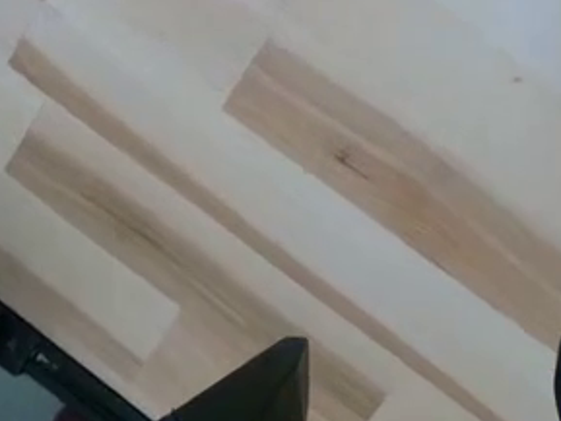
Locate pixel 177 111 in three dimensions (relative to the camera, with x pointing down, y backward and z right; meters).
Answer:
(-0.045, -0.306, -0.046)

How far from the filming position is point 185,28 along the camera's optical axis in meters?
0.30

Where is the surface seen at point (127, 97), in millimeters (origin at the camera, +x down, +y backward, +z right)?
(-52, -313, -70)

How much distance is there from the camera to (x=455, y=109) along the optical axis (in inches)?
10.59

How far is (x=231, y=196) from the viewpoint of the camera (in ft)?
0.98

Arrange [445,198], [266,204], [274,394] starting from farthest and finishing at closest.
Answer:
[266,204]
[445,198]
[274,394]

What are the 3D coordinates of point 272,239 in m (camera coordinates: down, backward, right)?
(0.014, -0.293, -0.003)

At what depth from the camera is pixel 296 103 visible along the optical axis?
0.949ft

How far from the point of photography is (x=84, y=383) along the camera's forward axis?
32.1 cm

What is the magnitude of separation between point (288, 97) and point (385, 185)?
0.06 m

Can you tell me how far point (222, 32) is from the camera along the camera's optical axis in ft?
0.98

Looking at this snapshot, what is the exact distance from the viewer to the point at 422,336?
0.900ft

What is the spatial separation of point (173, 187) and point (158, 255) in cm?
3.3

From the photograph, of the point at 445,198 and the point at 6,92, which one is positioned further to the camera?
the point at 6,92

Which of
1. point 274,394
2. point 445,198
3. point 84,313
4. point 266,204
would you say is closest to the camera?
point 274,394

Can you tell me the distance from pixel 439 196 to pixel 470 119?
0.04 meters

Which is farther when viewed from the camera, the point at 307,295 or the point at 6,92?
the point at 6,92

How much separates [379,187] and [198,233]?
0.09 m

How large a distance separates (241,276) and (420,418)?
10.5 centimetres

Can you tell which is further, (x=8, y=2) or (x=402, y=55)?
(x=8, y=2)

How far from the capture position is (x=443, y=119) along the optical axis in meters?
0.27

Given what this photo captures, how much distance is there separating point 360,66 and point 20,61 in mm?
165

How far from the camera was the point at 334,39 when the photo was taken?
0.28 metres
